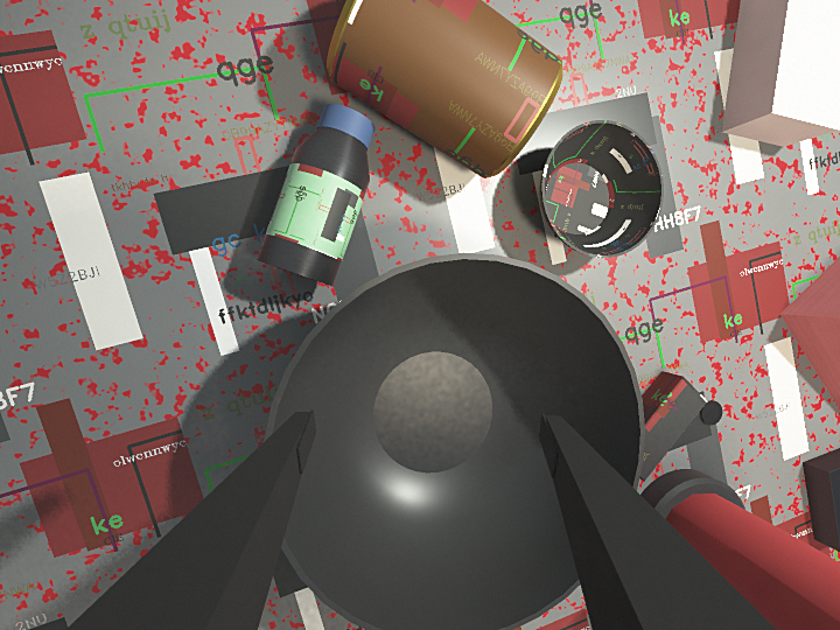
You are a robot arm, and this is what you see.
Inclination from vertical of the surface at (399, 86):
33°
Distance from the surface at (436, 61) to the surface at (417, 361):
6.7 inches
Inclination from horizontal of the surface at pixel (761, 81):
90°
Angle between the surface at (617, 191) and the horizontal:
56°
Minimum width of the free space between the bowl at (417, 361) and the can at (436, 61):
2.2 inches
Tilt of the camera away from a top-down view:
13°
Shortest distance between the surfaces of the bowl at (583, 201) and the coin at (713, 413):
5.8 inches
